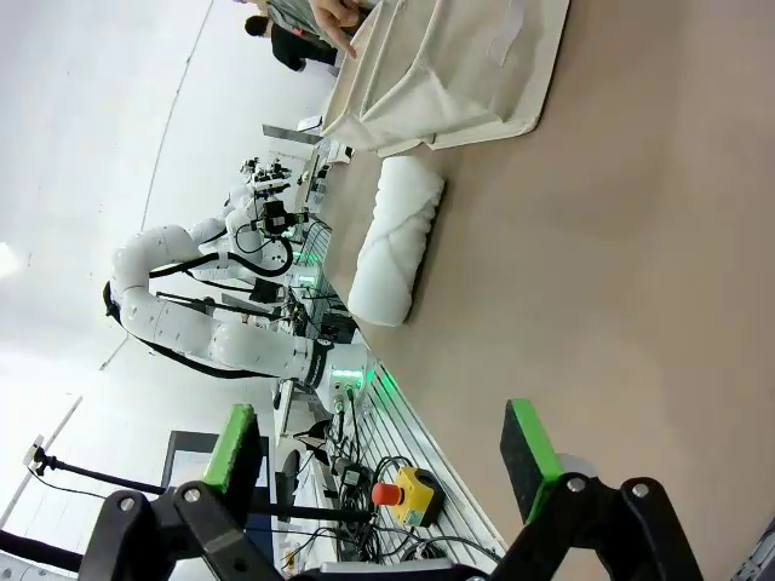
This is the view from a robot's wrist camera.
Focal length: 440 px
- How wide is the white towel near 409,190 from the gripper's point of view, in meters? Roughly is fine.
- 0.08 m
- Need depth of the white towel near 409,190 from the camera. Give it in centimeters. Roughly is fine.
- 52 cm
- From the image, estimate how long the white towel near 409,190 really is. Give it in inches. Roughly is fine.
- 8 in
